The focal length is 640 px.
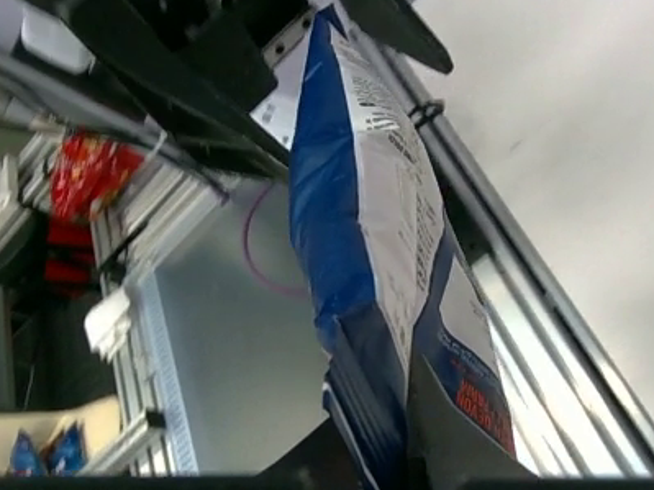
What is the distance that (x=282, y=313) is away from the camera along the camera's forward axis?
786 millimetres

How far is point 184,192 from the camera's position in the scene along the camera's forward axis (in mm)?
1027

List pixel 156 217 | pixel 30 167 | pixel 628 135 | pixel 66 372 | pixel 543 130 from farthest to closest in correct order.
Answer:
pixel 66 372
pixel 30 167
pixel 156 217
pixel 543 130
pixel 628 135

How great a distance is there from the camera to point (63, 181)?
1137 millimetres

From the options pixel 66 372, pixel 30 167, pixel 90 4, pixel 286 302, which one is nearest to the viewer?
pixel 90 4

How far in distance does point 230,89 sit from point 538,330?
0.36 meters

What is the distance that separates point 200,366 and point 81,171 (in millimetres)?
437

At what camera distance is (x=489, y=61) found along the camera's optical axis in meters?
0.70

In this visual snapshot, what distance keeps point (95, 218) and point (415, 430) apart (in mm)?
1167

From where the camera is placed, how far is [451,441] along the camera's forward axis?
0.291ft

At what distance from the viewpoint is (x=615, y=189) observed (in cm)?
54.9

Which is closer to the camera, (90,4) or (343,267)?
(343,267)

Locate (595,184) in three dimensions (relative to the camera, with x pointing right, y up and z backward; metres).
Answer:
(0.245, 0.056, -0.565)

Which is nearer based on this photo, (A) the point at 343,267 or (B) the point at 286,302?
(A) the point at 343,267

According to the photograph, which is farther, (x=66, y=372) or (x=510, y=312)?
(x=66, y=372)

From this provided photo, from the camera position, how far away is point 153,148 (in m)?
0.90

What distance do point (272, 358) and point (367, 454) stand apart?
70.0cm

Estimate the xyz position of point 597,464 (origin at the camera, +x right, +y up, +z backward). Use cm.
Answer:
(21.5, -17.5, -48.0)

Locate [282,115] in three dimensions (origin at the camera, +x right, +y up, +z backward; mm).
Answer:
(-40, 121, -618)

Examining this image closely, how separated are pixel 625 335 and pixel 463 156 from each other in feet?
0.87

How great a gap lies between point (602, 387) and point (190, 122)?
1.279 feet

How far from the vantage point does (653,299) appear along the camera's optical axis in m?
0.49

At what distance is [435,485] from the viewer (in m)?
0.07
